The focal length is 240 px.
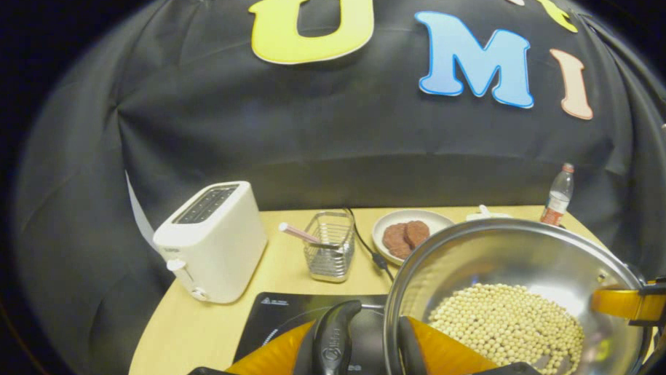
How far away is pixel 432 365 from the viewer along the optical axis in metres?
0.063

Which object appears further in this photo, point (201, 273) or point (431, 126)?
point (431, 126)

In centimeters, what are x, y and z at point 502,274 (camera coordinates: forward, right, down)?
(18.1, 17.9, 9.9)

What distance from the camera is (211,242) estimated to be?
0.297 metres

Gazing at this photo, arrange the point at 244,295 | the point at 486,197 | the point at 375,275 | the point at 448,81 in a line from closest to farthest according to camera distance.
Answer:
1. the point at 244,295
2. the point at 375,275
3. the point at 448,81
4. the point at 486,197

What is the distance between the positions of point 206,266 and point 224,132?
39.4 cm

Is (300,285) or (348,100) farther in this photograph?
(348,100)

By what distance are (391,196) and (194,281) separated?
0.522m

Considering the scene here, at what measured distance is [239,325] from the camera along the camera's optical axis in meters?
0.292

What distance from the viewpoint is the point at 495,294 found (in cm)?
16.6

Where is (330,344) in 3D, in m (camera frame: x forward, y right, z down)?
(0.089, -0.003, 0.086)

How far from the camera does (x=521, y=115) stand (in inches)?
18.14

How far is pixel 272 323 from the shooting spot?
260 mm

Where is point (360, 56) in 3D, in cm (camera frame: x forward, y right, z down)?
(45.2, 5.2, -34.4)

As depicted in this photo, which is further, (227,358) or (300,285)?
(300,285)

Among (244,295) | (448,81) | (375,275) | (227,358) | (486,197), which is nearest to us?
(227,358)

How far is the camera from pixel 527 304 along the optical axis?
14.1cm

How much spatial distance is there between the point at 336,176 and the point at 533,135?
60.4cm

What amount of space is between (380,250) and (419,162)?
278 millimetres

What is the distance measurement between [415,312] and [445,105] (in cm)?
52.3

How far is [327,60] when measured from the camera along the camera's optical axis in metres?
0.457

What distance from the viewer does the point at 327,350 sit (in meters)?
0.086

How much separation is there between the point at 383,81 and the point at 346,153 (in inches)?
8.56
